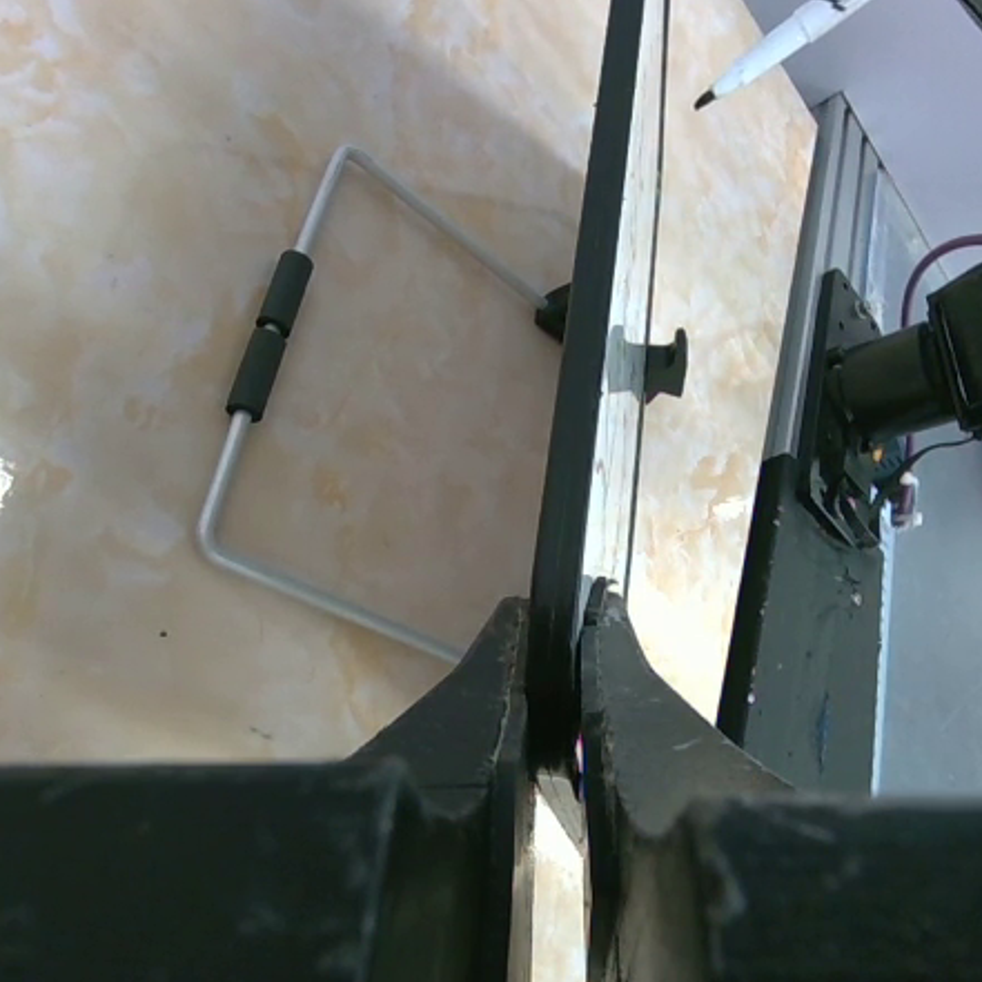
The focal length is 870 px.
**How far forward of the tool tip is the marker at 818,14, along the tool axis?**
0.183 m.

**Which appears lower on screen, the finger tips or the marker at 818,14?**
The finger tips.

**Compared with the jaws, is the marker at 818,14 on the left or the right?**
Right.

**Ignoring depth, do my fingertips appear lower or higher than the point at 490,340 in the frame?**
Lower.

